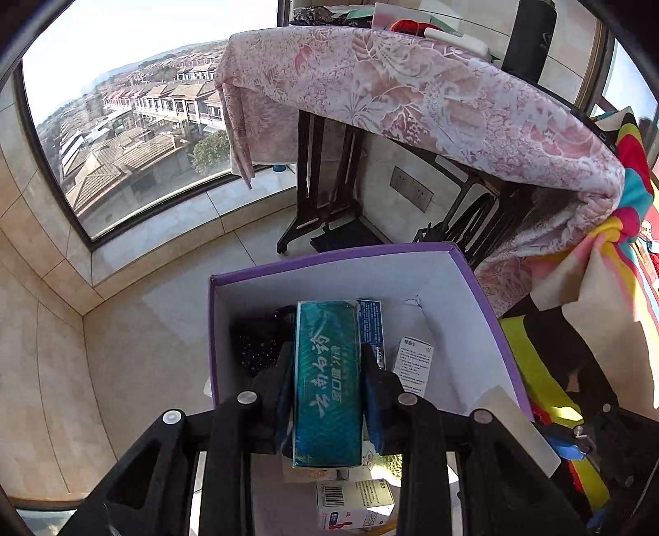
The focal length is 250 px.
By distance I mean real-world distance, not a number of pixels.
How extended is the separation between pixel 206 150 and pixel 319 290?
989mm

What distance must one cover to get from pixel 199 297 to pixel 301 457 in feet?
2.62

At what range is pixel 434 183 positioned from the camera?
2.168 ft

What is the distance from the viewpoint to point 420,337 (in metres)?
0.29

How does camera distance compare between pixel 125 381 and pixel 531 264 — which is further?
pixel 125 381

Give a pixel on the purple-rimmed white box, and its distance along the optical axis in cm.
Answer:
[329,257], 21.4 cm

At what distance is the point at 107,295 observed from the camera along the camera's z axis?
68.8 centimetres

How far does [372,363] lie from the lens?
9.9 cm

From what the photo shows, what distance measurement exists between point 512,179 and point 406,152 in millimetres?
618

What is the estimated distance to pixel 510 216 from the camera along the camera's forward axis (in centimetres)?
30.7

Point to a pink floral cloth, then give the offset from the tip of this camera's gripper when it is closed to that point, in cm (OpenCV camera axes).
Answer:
[432, 95], offset (10.0, -21.2, 4.4)

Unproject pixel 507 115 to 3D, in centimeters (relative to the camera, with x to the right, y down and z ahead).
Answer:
(14.7, -13.6, 13.1)

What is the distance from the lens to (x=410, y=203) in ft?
2.54

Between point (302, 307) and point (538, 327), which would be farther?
point (538, 327)

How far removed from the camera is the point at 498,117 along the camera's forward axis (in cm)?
13.9

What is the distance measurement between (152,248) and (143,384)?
18.02 inches

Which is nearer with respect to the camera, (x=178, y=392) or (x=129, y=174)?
(x=178, y=392)

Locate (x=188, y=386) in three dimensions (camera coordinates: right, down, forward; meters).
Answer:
(-0.396, 0.297, 0.614)

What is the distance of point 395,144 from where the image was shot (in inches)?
27.55

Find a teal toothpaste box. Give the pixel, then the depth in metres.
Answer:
(327, 383), 0.091 metres
